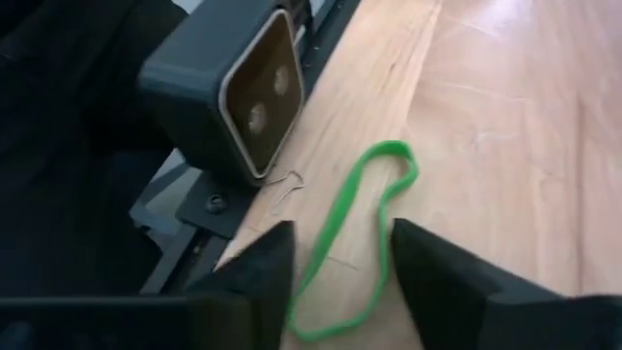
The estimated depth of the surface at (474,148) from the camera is eleven centimetres.
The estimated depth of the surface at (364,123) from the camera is twelve centimetres.
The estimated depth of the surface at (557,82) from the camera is thirteen centimetres.
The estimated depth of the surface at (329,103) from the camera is twelve centimetres.
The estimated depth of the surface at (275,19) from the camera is nine centimetres.
